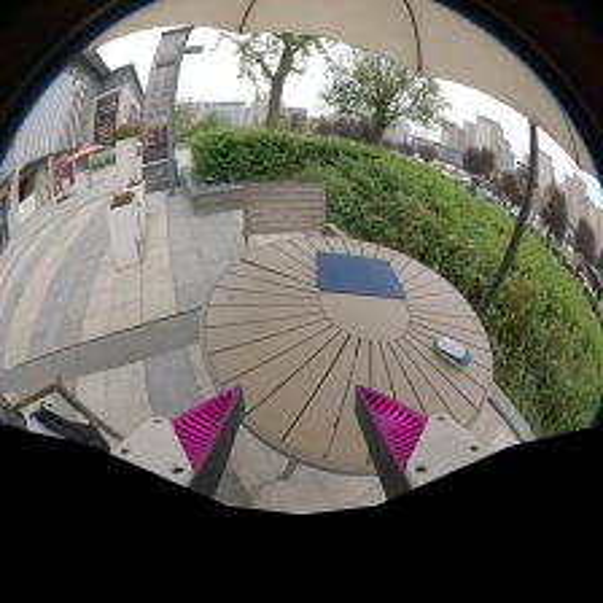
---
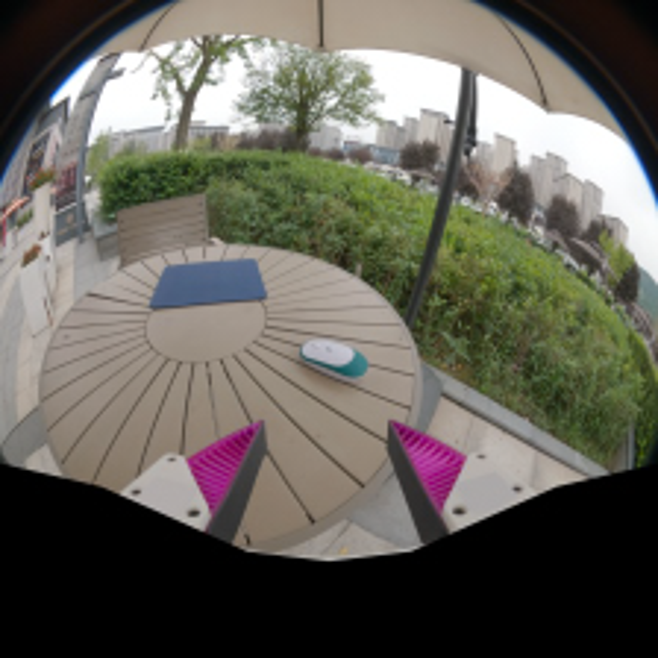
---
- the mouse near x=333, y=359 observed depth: 370 millimeters
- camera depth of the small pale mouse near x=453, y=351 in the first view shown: 450 millimeters
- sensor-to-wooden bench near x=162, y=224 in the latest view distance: 940 millimeters
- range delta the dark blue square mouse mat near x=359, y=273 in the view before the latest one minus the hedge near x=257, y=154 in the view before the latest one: -2293 millimeters
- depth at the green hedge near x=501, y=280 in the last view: 1328 millimeters
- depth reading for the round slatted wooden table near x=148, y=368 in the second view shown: 312 millimeters
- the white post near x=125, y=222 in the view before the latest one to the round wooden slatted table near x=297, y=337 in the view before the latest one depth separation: 1130 millimeters
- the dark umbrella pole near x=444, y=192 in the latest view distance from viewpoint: 722 millimeters
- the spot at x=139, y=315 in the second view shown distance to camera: 400 millimeters
